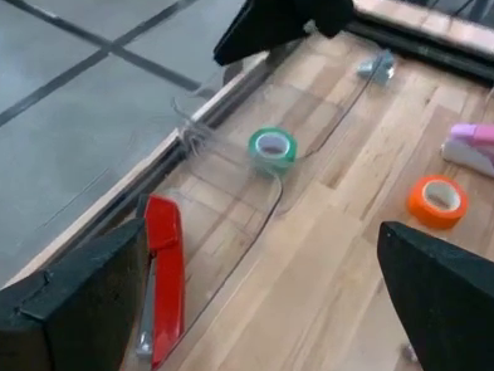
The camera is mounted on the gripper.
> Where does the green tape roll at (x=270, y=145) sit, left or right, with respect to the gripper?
Right
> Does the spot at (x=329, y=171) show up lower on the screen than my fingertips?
No
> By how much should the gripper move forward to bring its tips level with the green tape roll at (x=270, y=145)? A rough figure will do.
17 inches
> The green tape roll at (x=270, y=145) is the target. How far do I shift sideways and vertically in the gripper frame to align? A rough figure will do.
Right by 2 inches and down by 4 inches
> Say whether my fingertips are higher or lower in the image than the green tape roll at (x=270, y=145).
Lower
